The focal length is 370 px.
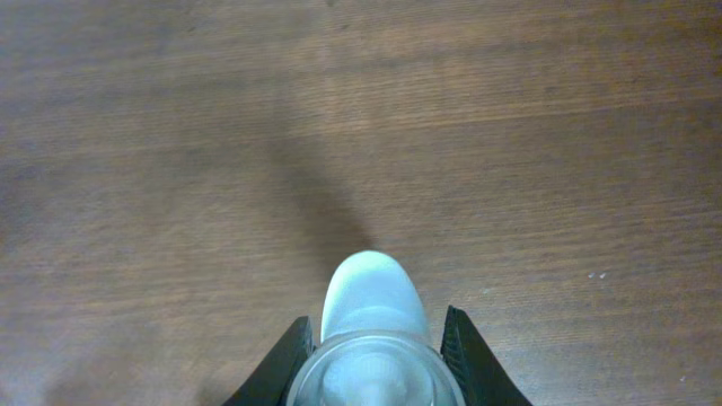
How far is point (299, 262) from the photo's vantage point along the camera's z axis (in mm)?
221

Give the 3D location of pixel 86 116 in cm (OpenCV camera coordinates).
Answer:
(-17.6, -5.5, 23.6)

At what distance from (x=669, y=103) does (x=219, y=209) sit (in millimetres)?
299

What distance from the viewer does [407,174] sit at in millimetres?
230

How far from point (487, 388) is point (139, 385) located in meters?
0.225

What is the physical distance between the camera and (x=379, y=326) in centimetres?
8.0

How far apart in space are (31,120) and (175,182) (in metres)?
0.106

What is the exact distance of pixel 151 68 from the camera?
0.241 metres

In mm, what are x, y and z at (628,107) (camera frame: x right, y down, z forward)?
(178, -62, 238)

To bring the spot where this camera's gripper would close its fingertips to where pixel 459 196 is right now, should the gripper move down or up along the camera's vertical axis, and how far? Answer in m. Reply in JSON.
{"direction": "up", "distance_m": 0.038}

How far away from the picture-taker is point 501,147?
233mm

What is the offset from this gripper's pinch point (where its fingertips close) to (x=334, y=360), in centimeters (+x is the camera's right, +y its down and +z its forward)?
(-0.5, -0.2, -2.0)

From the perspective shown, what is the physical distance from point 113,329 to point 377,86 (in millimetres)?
220

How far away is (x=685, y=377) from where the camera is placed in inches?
8.33

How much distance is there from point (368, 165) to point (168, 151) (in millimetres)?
127

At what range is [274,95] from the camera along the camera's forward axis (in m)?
0.238

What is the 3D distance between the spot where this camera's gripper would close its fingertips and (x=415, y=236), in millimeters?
135

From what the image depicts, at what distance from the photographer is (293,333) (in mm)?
79

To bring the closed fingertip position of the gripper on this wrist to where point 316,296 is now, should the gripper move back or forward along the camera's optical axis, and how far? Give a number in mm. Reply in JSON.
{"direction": "forward", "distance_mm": 123}

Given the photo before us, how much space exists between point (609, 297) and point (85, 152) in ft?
1.109

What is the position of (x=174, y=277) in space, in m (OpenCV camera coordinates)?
(-0.110, 0.046, 0.219)

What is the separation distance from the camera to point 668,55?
0.800ft
